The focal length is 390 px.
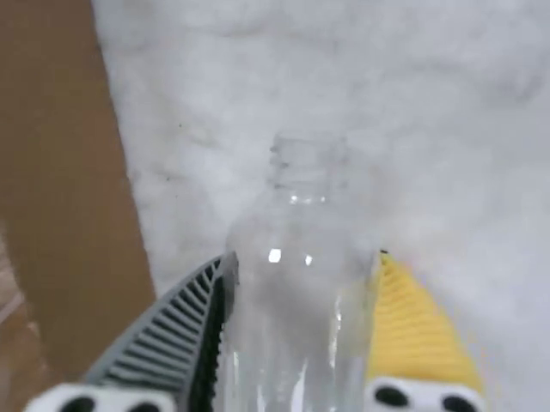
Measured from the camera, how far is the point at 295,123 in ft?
0.416

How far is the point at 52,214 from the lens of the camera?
0.122 metres

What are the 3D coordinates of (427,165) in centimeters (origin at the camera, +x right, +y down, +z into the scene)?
(4.6, -1.3, 11.9)

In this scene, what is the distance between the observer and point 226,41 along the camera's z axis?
0.126 meters

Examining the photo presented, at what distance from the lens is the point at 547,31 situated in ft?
0.324

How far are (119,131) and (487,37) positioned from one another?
4.97 inches

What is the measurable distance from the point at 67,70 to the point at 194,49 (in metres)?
0.042

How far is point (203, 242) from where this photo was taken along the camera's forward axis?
0.154m

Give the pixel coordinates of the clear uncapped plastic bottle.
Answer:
(302, 215)

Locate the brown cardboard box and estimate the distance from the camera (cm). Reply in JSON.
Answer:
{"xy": [59, 172], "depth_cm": 12.5}

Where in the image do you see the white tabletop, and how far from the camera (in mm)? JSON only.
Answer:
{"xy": [387, 103], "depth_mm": 117}

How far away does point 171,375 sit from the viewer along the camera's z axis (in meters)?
0.084

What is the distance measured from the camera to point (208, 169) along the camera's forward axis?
142 mm

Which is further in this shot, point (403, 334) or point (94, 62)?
point (94, 62)

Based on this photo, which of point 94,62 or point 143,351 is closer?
point 143,351

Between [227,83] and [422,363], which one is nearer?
[422,363]

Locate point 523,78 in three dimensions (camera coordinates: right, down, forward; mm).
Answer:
(67, -35, 105)

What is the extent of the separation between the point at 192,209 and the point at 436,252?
8.9 cm

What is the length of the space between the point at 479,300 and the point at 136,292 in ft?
0.422

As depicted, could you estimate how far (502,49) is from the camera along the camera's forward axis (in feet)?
0.342
